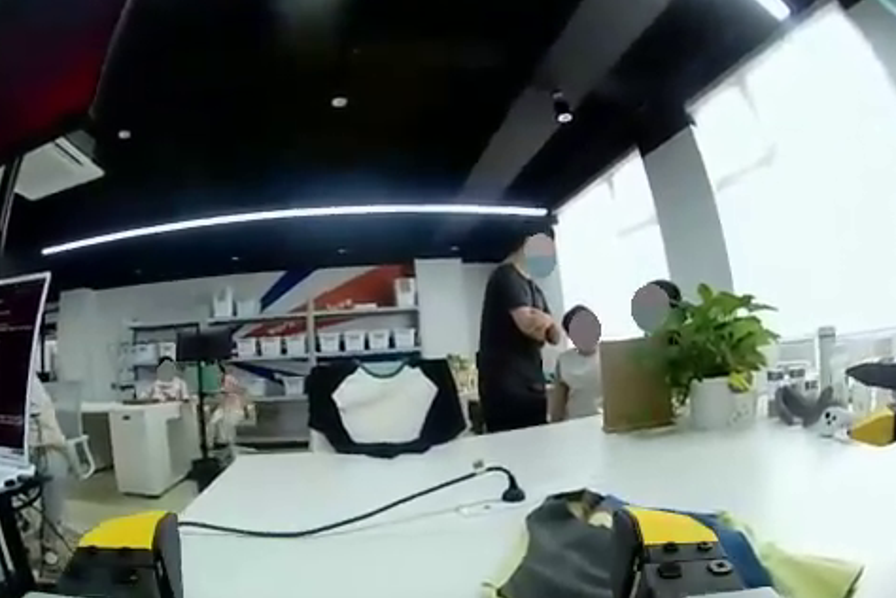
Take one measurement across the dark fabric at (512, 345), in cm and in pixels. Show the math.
Physical size ≈ 58.7 cm
Edges: (508, 398), (518, 270)
Apparent size = √((518 - 508)² + (398 - 270)²) = 128 px
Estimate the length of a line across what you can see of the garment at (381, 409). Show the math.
Physical size ≈ 46.2 cm
Edges: (309, 411), (460, 407)
Apparent size = √((460 - 309)² + (411 - 407)²) = 151 px
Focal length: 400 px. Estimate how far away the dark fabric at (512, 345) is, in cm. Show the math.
Distance = focal length · physical size / apparent size = 400 · 58.7 / 128 = 183.4 cm
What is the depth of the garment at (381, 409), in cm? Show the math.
Distance = focal length · physical size / apparent size = 400 · 46.2 / 151 = 122.4 cm
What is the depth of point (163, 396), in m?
3.635
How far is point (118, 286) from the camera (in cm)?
486.6
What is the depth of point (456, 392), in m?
1.240
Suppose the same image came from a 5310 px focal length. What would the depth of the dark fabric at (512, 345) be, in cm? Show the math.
Distance = focal length · physical size / apparent size = 5310 · 58.7 / 128 = 2435.1 cm
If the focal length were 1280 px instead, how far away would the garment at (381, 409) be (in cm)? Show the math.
Distance = focal length · physical size / apparent size = 1280 · 46.2 / 151 = 391.6 cm
